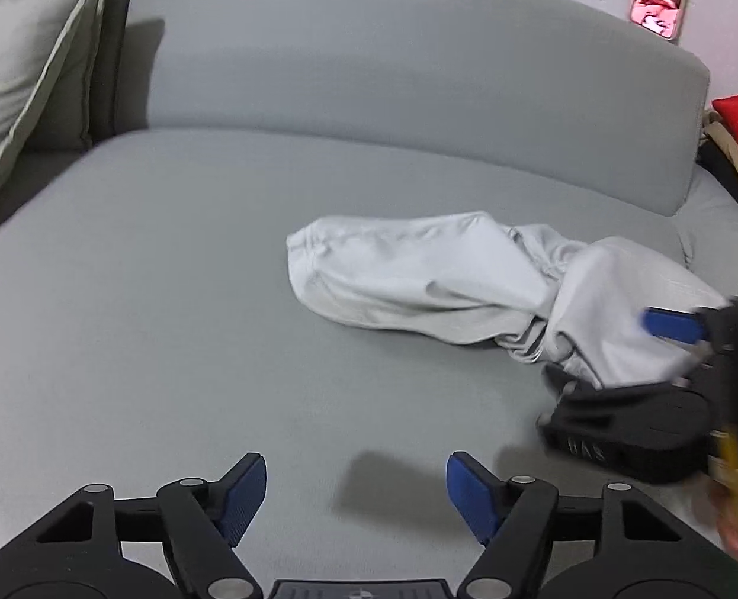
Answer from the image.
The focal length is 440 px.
Q1. what depth is the surface at 691,419 at
A rough figure will do.
A1. Depth: 17 centimetres.

Q2. How far apart, point to point, are the surface at 691,419 and the surface at 57,139? A rough figure will do.
A2. 81 centimetres

Q3. What's the 3D distance the surface at 159,482 to the surface at 102,341? A rough figure will do.
A3. Best guess: 14 centimetres.

Q4. What distance separates the surface at 57,139 from the camera? A rough figure will do.
A4. The camera is 54 centimetres from the surface at 57,139.

Q5. The surface at 159,482 and the surface at 102,341: which is further from the camera?
A5. That's the surface at 102,341.

Q6. Which of the two, the surface at 557,515 or the surface at 557,117, is further from the camera?
A6. I'd go with the surface at 557,117.

Q7. Compute the depth of the surface at 279,71 in camera coordinates. A rough figure will do.
A7. 55 centimetres or so.

